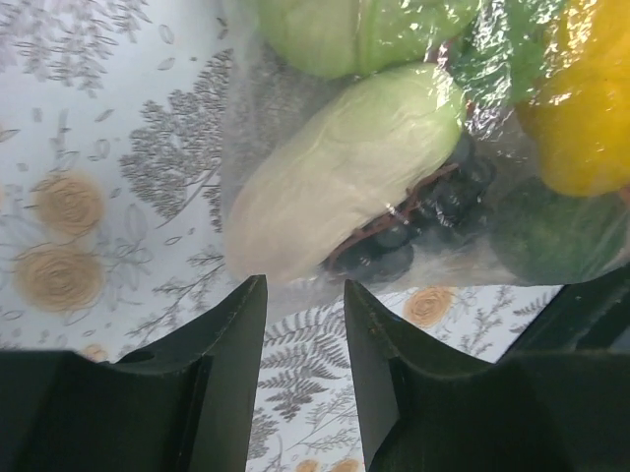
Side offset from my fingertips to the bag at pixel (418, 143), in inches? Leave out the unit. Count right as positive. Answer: 1.7
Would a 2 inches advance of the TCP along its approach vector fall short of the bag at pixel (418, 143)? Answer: No
